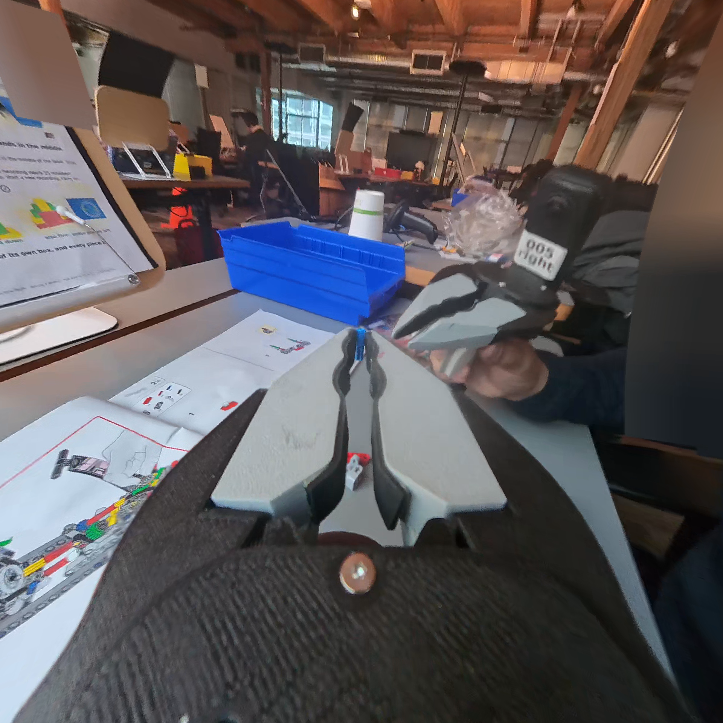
Which is closer to where the photo was taken from, the spot at pixel [352, 483] or the spot at pixel [585, 54]? Answer in JSON.
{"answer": "spot at pixel [352, 483]"}
Which is closer to where the photo was taken from, the spot at pixel [64, 543] or the spot at pixel [581, 156]? Answer in JSON.
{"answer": "spot at pixel [64, 543]"}
Which is closer to where the photo was taken from, the spot at pixel [372, 539] or the spot at pixel [613, 167]? Answer in JSON.
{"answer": "spot at pixel [372, 539]"}
Depth reading at the spot at pixel [262, 140] in meters? Answer in JSON.
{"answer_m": 3.7}
